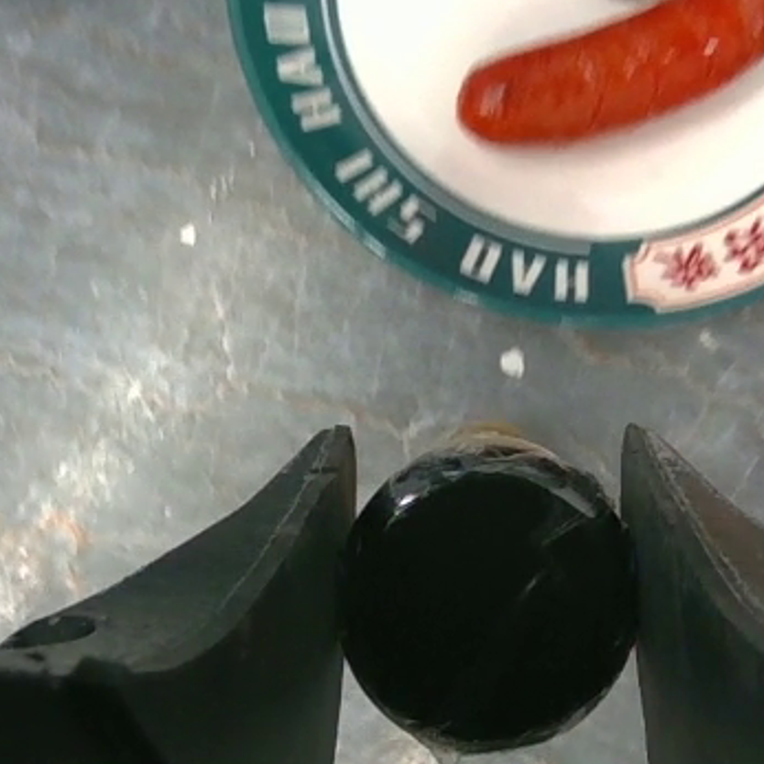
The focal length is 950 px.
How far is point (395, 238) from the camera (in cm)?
24.7
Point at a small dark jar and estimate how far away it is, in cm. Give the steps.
Location: (487, 610)
Endpoints: (419, 460), (555, 734)
Size in pixels = √((555 − 419)² + (734 − 460)²) = 306 px
Physical size ≈ 4.2 cm
Depth = focal length × physical size ÷ size in pixels = 950 × 4.2 ÷ 306 = 13.0 cm
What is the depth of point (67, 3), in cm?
27.1
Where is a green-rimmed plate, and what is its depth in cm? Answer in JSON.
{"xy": [454, 5], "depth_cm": 26.7}
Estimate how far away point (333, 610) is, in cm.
12.0
